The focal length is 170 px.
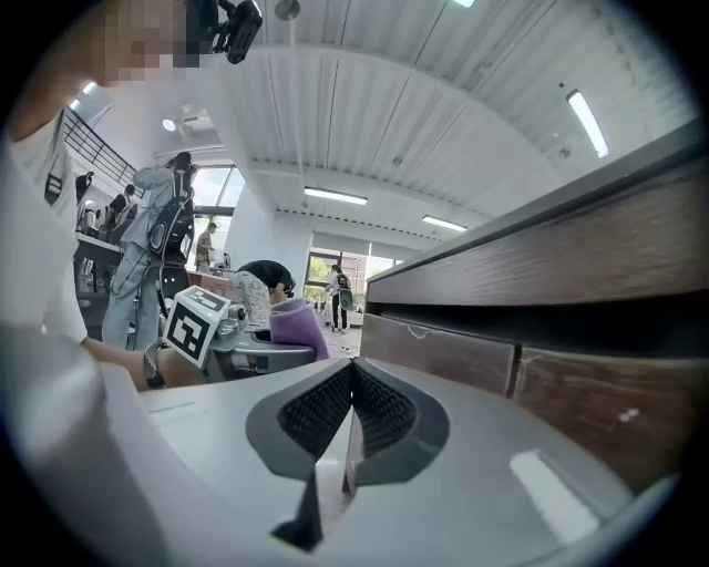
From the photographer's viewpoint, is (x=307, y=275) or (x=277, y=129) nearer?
(x=277, y=129)

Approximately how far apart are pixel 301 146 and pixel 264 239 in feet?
9.144

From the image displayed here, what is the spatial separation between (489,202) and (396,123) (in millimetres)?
2513

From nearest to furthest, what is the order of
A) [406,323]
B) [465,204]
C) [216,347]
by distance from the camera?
[216,347] < [406,323] < [465,204]

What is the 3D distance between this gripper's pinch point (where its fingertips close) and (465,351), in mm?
117

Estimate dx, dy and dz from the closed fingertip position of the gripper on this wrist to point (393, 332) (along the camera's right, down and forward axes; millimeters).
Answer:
(78, 51, 180)

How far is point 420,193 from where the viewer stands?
290.9 centimetres

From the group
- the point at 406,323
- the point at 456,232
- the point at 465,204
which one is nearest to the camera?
the point at 406,323

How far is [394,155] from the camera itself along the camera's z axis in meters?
2.207

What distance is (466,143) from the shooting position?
5.512ft

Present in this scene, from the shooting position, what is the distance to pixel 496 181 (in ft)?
6.997

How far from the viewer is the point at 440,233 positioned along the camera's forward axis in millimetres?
4483

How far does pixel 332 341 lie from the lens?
260.4 cm

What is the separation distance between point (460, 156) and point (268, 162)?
317.5cm

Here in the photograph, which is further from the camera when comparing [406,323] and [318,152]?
[318,152]

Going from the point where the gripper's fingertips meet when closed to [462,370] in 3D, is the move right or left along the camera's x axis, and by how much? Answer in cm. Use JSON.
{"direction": "right", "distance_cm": 11.0}

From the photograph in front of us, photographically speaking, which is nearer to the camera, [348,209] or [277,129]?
[277,129]

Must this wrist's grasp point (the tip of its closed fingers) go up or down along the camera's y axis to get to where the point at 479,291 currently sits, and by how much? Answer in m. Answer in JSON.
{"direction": "up", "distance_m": 0.039}

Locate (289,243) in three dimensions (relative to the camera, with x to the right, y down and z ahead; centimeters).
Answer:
(-176.9, -88.2, 432.1)

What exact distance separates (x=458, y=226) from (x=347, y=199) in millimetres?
2501

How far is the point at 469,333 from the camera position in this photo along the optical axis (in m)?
0.136

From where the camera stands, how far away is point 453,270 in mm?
161

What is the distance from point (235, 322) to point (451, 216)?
4.217 metres

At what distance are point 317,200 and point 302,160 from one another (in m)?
1.275

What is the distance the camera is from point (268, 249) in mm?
4178

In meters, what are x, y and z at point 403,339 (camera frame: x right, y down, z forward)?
(0.078, 0.102, 0.249)

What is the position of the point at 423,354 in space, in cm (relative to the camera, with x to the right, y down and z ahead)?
(8.9, 10.2, 19.3)
